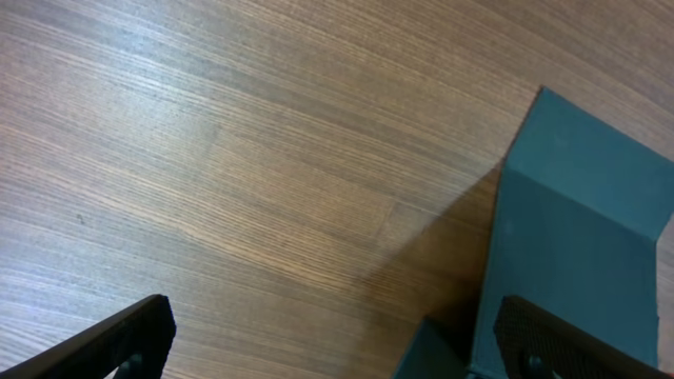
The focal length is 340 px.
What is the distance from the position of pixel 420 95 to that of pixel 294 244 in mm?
172

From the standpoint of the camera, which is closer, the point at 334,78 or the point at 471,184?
the point at 334,78

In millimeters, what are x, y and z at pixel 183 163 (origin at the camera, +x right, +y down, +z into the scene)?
(-127, -22, 280)

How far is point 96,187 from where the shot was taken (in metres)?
0.274

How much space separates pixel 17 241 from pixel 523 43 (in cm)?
45.8

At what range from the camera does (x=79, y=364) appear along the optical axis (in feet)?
0.204

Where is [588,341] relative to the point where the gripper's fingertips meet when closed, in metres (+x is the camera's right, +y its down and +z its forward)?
(0.050, -0.004, -0.029)

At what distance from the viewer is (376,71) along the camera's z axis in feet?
0.947

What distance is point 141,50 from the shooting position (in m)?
0.262

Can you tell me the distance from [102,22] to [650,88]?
0.483 meters

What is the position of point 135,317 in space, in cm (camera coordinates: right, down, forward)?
(-4.7, 2.9, 7.9)

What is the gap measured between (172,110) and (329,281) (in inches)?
7.79

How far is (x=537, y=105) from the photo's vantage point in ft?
1.023

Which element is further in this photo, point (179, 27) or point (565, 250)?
point (565, 250)

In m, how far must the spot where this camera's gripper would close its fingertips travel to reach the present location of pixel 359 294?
0.235

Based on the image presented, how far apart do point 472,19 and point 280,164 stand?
20.6cm

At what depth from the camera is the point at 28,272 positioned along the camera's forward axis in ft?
0.911

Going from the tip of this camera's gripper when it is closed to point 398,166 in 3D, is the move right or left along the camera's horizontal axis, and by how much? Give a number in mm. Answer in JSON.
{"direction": "right", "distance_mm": 55}

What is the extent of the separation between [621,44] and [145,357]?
424 millimetres

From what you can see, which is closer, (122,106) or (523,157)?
(122,106)

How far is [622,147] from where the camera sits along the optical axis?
1.084ft

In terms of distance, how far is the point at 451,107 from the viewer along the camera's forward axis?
0.991 ft

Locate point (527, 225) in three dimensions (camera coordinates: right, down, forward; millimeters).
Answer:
(168, 31, 303)

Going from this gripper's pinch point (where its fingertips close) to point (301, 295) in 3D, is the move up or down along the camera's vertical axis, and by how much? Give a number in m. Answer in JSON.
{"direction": "down", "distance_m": 0.062}

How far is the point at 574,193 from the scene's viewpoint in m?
0.332
